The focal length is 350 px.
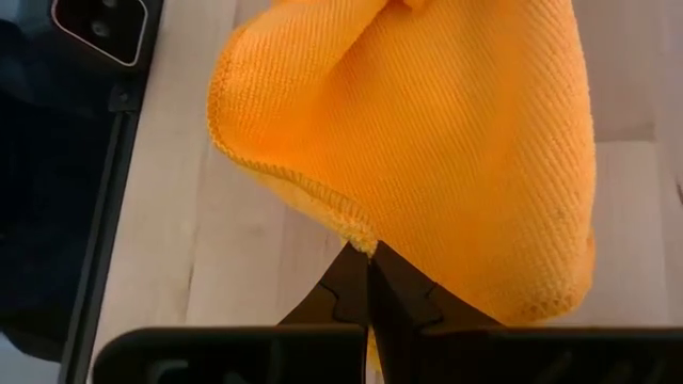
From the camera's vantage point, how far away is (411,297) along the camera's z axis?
70 millimetres

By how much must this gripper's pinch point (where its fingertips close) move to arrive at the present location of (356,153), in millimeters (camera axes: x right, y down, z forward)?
(-4, -34, 26)

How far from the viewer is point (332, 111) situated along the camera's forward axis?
0.460 feet

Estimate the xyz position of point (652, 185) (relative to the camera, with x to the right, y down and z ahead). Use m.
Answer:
(0.103, -0.003, 0.113)

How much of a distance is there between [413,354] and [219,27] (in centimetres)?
19.4

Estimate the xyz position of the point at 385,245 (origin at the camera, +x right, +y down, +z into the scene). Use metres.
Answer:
(0.013, 0.015, 0.101)

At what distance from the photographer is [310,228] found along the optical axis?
0.485 ft

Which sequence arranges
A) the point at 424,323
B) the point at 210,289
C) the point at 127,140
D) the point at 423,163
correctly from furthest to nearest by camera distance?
the point at 127,140 → the point at 210,289 → the point at 423,163 → the point at 424,323

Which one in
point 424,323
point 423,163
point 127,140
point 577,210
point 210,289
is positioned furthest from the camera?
point 127,140

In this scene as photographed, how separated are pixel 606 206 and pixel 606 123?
3.0cm

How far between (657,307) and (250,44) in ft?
0.511

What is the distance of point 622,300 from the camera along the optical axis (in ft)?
0.357

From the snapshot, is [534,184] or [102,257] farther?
[102,257]

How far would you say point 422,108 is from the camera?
133 millimetres

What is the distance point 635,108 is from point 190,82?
0.199 meters

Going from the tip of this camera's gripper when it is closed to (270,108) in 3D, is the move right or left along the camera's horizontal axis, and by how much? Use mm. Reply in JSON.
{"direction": "left", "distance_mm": 35}

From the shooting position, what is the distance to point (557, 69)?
105 mm

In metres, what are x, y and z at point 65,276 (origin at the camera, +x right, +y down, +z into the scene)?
(-0.149, 0.045, 0.187)

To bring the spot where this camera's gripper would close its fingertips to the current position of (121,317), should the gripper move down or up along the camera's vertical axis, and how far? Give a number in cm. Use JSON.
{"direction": "down", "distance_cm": 4.3}

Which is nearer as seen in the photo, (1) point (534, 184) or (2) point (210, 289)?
(1) point (534, 184)

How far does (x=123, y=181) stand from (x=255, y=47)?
0.123 meters

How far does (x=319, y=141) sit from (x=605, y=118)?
103 mm

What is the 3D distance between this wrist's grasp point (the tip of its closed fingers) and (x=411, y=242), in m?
0.022

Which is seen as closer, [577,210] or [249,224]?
[577,210]

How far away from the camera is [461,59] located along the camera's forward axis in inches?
5.15

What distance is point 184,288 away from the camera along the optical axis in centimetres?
16.2

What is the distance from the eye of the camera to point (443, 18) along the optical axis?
0.449 feet
